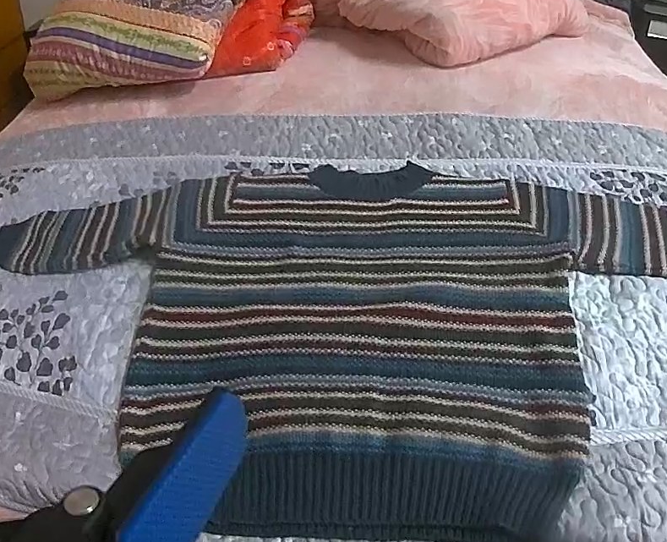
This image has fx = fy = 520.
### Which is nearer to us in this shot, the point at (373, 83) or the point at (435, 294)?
point at (435, 294)

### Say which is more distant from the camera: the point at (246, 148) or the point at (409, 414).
point at (246, 148)

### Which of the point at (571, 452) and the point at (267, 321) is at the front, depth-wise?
point at (571, 452)

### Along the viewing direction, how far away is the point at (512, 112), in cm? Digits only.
90.6

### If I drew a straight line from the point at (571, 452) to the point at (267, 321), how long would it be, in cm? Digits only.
35.9

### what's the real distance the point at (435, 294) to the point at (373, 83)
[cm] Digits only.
61.2

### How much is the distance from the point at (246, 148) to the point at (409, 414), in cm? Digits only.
57.8

